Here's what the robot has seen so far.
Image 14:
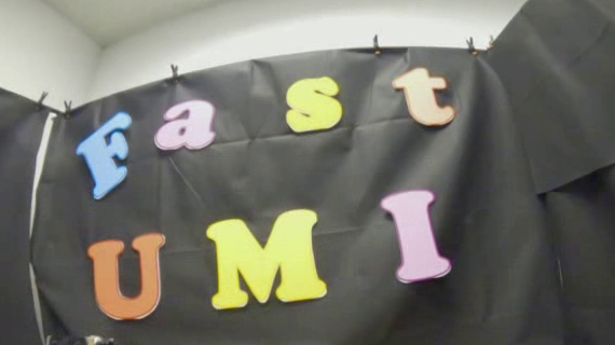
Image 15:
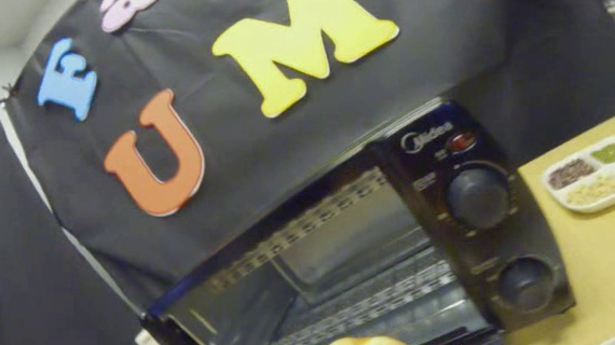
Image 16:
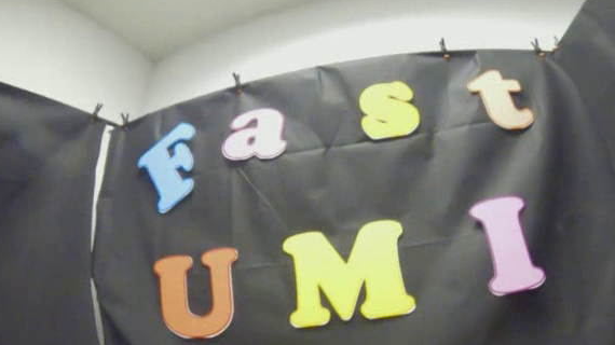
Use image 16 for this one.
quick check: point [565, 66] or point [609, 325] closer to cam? Point [609, 325].
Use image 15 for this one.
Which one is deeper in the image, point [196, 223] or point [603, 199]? Point [196, 223].
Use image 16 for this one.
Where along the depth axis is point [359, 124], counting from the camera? 117.4 centimetres.
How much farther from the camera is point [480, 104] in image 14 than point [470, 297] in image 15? 95.1 centimetres.
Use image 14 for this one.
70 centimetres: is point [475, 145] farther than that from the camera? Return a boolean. True
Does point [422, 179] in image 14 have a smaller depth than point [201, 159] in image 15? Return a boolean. False
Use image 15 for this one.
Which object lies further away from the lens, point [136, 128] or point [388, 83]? Point [136, 128].
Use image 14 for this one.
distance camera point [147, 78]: 166.1 centimetres.
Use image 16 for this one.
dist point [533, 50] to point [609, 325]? 123.6 centimetres.
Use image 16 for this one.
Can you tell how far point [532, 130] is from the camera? 97.5 centimetres.
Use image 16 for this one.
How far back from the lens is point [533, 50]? 117.5 centimetres.
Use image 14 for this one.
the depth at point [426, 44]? 144.8 centimetres.
